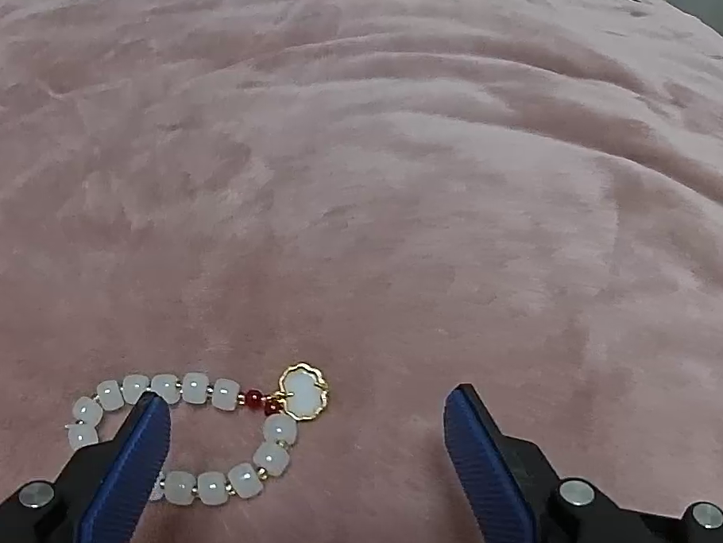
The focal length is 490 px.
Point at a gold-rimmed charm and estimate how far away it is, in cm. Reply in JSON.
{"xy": [303, 385], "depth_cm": 15.5}
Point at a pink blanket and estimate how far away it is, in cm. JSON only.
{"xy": [241, 167], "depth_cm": 23.1}
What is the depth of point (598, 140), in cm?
23.3
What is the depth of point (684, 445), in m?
0.12
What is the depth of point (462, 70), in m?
0.29
